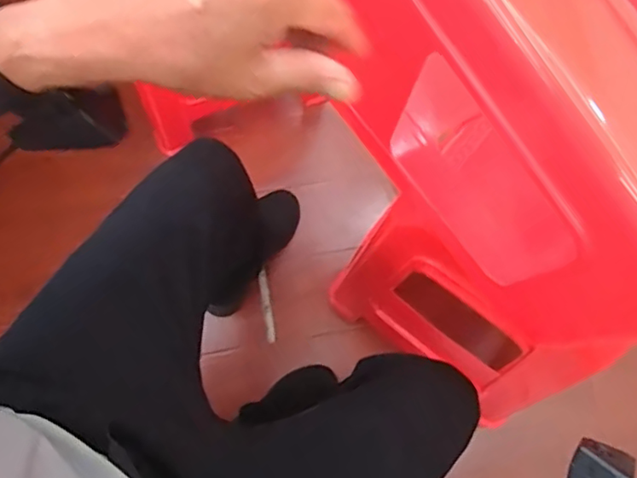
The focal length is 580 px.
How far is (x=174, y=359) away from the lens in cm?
57.0

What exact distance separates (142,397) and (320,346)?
1.776 ft

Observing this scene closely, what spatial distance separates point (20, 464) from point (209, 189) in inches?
12.42

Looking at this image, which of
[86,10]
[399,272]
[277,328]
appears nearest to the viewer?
[86,10]

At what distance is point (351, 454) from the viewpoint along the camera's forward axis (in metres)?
0.58

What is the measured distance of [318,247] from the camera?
1128 millimetres

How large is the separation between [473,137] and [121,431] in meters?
0.45

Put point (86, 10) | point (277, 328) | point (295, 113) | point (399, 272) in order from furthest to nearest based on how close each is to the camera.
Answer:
point (295, 113) → point (277, 328) → point (399, 272) → point (86, 10)

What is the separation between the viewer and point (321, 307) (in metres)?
1.08

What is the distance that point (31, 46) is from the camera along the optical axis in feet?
0.90

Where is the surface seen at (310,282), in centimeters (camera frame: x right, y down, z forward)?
(-1.5, 8.4, 110.6)

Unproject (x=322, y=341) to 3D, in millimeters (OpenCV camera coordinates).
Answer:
(8, 186, 1058)

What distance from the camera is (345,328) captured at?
3.480 feet

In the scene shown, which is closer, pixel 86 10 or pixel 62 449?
pixel 86 10

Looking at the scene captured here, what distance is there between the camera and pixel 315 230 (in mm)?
1137

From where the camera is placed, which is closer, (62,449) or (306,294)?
(62,449)

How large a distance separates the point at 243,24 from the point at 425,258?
43.6 cm

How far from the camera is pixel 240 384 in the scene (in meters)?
1.03

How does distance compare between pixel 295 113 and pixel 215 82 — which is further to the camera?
pixel 295 113

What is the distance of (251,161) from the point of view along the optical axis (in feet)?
3.85

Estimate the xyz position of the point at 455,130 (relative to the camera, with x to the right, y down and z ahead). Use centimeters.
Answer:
(14.7, -11.6, 62.1)

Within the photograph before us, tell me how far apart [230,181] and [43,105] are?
29.7 cm

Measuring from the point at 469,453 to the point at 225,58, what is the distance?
3.097 ft
